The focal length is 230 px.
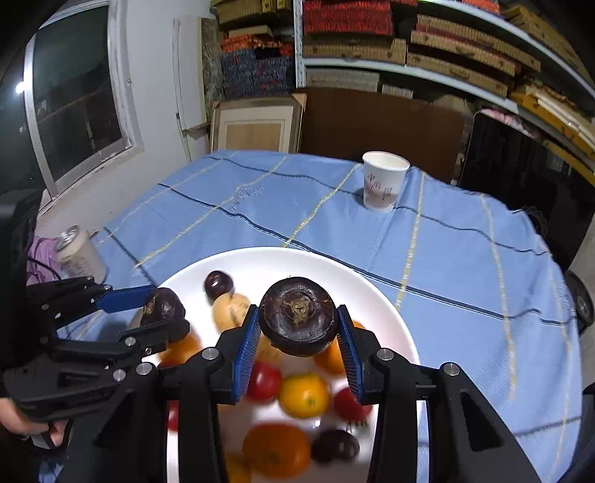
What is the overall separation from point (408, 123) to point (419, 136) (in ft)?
0.270

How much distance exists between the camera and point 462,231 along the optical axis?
1.029ft

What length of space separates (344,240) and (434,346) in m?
0.180

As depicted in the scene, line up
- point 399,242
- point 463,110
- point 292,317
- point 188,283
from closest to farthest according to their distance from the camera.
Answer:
point 292,317 < point 188,283 < point 399,242 < point 463,110

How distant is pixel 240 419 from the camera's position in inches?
5.62

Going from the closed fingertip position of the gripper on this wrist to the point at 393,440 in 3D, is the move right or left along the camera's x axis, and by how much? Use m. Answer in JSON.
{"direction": "right", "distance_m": 0.022}

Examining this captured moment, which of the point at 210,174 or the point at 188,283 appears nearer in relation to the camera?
the point at 188,283

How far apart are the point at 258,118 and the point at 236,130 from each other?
171mm

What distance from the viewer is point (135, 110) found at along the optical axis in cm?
83.3

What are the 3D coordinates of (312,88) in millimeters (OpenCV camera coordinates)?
(75, -875, 988)

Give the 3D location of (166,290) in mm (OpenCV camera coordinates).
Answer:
(-103, 28, 154)

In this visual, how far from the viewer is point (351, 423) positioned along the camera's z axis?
0.130m

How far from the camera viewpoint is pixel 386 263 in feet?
0.899

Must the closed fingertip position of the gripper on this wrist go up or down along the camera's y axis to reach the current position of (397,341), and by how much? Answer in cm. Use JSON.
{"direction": "down", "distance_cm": 3.5}

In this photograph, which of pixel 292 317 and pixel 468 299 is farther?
pixel 468 299

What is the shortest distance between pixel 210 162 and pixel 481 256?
0.612 m

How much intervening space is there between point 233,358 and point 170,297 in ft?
0.346

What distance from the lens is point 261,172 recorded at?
46.3 cm

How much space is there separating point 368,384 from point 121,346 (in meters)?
0.125

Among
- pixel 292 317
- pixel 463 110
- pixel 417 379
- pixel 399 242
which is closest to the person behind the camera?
pixel 417 379

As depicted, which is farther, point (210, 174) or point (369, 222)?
point (210, 174)

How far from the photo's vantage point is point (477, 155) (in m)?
0.743

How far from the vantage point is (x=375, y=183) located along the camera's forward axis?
1.049 feet

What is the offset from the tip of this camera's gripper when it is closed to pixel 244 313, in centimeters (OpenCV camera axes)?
(-4.7, 1.4, 5.5)

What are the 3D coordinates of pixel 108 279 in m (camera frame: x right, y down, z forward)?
(-0.288, 0.039, 0.257)

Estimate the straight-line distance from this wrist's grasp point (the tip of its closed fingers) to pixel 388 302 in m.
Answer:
0.097

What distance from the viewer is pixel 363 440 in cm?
12.2
